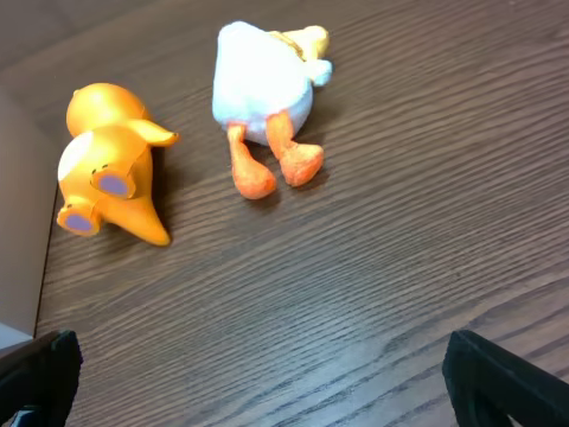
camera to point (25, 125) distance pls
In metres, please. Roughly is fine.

0.32m

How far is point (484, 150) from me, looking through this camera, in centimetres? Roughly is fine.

26cm

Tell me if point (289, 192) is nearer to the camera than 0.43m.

Yes

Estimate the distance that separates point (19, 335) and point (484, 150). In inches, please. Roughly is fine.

13in

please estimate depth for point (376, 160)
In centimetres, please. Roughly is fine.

27cm

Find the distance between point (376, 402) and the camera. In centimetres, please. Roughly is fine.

19cm

